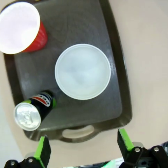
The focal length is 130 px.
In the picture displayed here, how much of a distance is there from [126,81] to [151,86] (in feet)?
0.283

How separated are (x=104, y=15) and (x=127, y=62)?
0.426 ft

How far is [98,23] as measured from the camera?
0.928 ft

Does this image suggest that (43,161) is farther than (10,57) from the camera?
No

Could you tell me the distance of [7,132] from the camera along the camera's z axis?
30.8cm

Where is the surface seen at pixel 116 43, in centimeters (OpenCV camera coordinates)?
(7.7, -9.5, 28.6)

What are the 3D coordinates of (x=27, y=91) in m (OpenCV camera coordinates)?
(-0.141, 0.019, 0.298)

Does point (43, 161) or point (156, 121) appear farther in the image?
point (156, 121)

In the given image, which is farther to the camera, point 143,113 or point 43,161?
point 143,113

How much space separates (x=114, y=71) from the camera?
0.301 m

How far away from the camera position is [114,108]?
314 millimetres

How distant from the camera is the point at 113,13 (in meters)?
0.286

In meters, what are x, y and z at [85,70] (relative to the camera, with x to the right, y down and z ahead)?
(0.003, -0.030, 0.274)

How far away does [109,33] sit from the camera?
0.286 m

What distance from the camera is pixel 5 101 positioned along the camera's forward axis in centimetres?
29.7

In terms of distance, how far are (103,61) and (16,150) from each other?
0.359m

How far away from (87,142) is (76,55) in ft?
0.802

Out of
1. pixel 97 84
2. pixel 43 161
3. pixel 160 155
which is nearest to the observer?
pixel 160 155

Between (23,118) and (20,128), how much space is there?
0.495ft

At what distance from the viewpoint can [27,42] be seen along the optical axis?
0.181 m

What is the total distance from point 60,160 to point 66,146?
0.203 ft

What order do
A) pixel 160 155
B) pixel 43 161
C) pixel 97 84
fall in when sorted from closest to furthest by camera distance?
pixel 160 155, pixel 43 161, pixel 97 84

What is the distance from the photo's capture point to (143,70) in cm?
31.3
